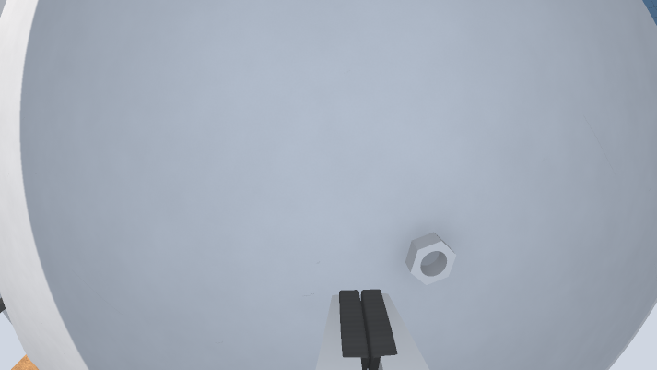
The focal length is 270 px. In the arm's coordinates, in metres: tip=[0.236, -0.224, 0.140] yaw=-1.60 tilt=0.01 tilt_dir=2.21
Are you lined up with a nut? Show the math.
Nut: pixel (434, 268)
Spot straight below the gripper: (350, 234)
Offset right in the picture ≈ 0.053 m
Offset up in the picture ≈ -0.021 m
Picture right, in the arm's axes = (cos(yaw), sin(yaw)) = (cos(-1.60), sin(-1.60)) = (-0.029, -1.000)
Picture up, in the arm's axes = (-sin(yaw), cos(yaw)) = (1.000, -0.029)
Move = offset right × picture right + offset up × picture up = 0.053 × (-0.029, -1.000) + (-0.021) × (1.000, -0.029) = (-0.023, -0.052) m
New position = tip + move = (0.236, -0.224) + (-0.023, -0.052) = (0.213, -0.276) m
Length of the move = √((-0.023)² + (-0.052)²) = 0.057 m
Lined up (within 0.02 m)? 0.057 ≥ 0.02, so no
